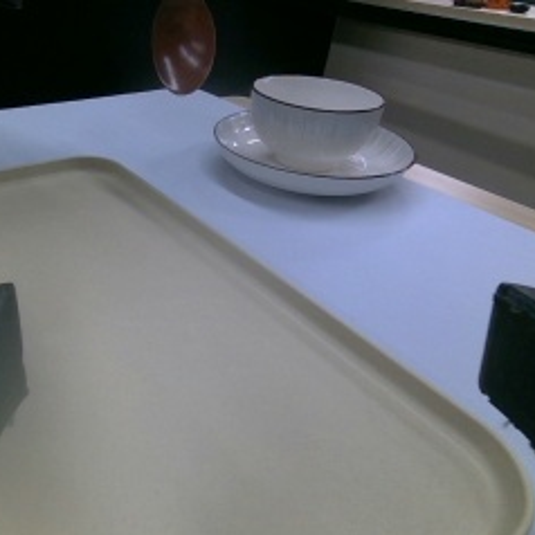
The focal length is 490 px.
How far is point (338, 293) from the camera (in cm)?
30.1
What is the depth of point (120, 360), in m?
0.24
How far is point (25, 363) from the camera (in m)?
0.23
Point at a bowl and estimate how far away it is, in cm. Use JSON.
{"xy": [315, 113], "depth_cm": 37.5}
